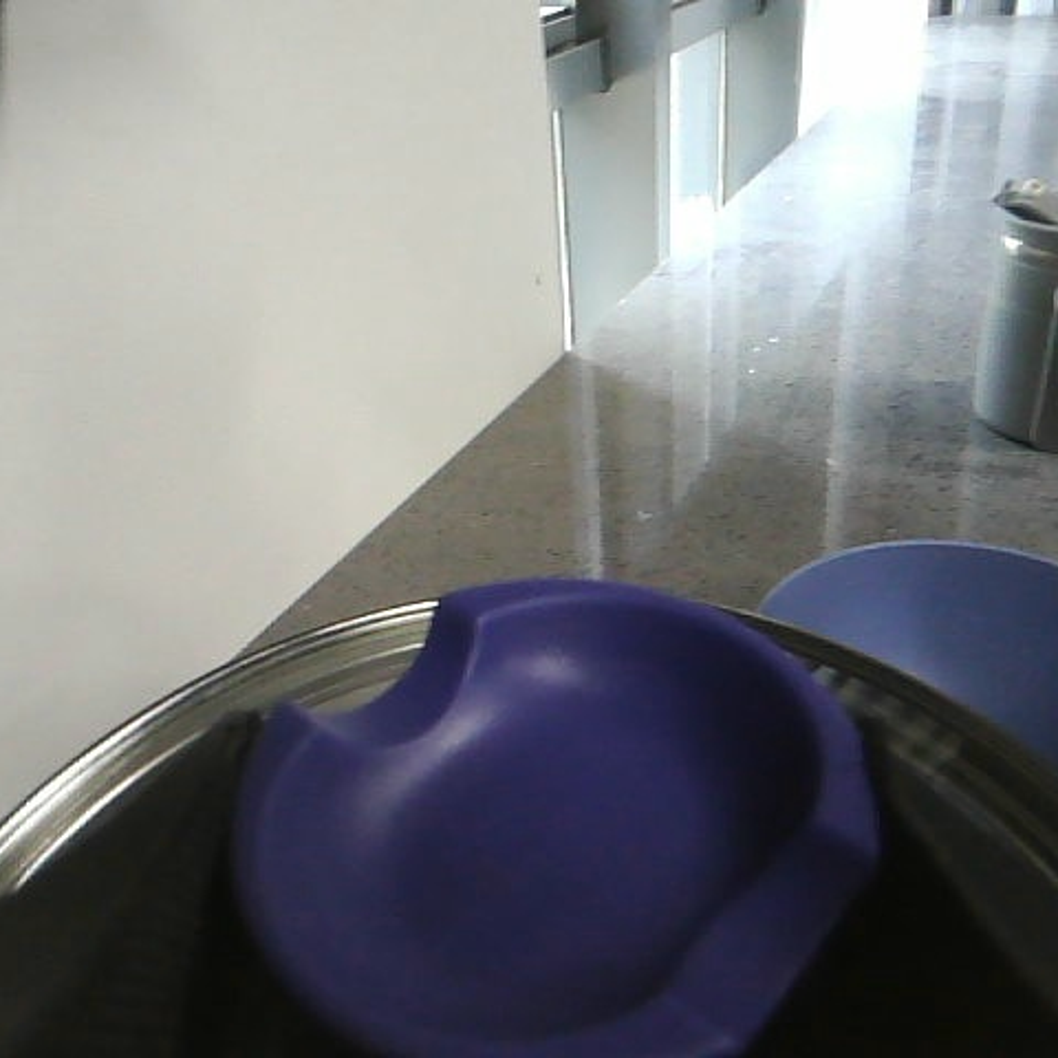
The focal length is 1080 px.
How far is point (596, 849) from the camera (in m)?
0.10
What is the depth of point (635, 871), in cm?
10.1
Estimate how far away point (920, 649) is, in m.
0.43
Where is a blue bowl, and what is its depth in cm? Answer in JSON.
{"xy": [587, 838], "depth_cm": 10.3}
